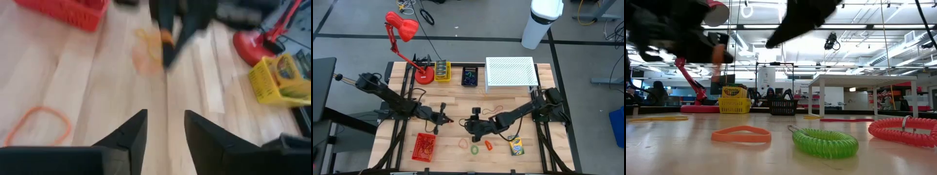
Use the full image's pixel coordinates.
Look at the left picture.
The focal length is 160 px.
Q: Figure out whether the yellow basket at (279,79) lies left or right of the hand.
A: right
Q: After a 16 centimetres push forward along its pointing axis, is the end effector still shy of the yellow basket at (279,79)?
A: Yes.
